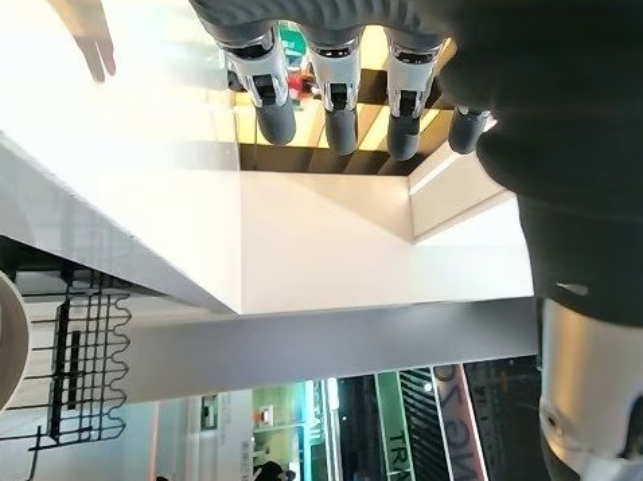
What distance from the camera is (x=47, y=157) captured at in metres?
0.09

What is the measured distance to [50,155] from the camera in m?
0.09

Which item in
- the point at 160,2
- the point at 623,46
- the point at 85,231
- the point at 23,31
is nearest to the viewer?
the point at 623,46

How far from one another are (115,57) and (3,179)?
0.192 feet

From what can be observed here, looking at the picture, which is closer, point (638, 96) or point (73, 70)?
point (638, 96)

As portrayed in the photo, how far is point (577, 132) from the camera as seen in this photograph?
6.0 centimetres

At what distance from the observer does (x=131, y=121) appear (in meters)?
0.15

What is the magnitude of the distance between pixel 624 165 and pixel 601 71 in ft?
0.05

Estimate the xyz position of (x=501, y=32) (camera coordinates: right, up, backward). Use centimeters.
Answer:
(2.6, 3.0, -5.9)

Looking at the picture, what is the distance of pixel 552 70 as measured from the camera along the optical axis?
0.06m

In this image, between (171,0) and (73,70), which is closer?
(73,70)

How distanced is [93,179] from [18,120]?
0.03 meters

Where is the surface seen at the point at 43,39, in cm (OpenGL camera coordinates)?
(-5.5, 4.1, -9.2)

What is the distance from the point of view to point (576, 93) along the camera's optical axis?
0.06 meters

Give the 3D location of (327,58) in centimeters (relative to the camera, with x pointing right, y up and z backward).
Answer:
(0.2, 6.3, -14.6)

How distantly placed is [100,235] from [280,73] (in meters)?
0.08

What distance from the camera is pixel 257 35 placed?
11.8 centimetres

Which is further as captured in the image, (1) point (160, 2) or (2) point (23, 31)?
(1) point (160, 2)

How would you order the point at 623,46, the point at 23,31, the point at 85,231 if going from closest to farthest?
1. the point at 623,46
2. the point at 23,31
3. the point at 85,231

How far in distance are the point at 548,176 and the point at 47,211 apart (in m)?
0.12

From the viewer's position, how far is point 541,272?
0.280 ft

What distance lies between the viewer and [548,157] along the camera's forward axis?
64 mm
